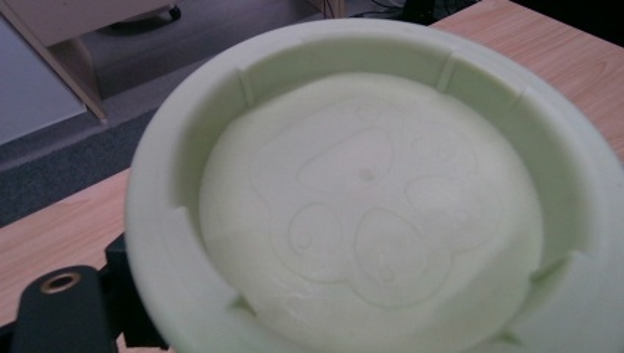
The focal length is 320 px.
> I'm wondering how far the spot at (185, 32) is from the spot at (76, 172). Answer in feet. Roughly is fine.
Approximately 3 ft
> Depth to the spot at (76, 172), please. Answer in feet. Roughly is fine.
Approximately 4 ft
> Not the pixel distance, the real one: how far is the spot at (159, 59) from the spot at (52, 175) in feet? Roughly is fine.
Approximately 2 ft
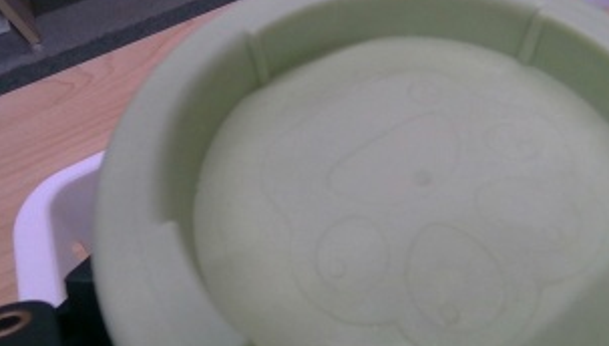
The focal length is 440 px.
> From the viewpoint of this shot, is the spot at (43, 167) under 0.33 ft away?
No
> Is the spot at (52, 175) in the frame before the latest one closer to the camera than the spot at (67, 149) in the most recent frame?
No
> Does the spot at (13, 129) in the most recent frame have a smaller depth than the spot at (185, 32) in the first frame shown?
Yes
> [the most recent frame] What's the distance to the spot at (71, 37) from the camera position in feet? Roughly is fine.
Approximately 4 ft
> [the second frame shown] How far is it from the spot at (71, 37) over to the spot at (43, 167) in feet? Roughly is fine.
Approximately 4 ft
